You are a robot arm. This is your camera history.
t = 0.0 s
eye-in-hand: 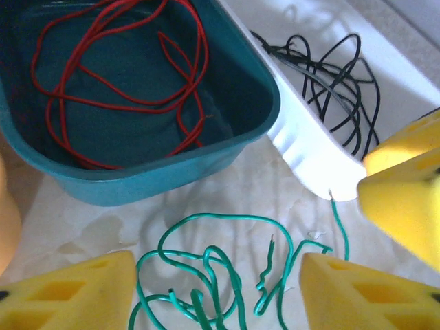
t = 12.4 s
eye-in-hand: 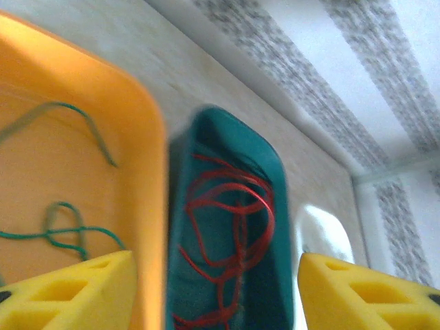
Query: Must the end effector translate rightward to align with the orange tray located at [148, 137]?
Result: no
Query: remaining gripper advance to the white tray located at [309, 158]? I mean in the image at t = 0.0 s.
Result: About 0.119 m.
